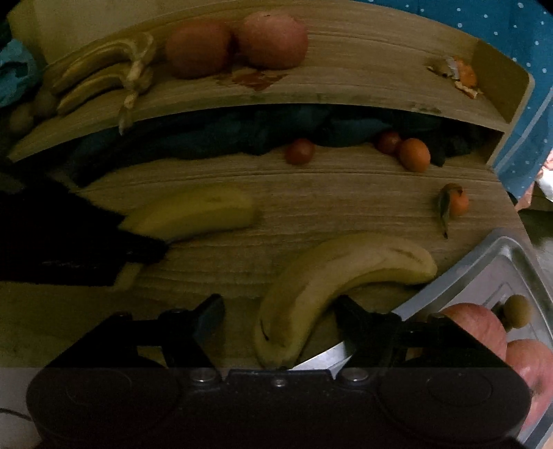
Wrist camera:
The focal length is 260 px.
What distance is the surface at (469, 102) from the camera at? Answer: 19.1 cm
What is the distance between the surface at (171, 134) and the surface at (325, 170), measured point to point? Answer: 15.0 cm
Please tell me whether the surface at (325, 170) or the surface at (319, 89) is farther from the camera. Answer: the surface at (325, 170)
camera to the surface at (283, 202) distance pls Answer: 20.9 cm
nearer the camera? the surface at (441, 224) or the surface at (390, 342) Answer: the surface at (390, 342)
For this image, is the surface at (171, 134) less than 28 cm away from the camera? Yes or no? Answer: yes
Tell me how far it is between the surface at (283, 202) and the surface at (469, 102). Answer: 23.3 cm
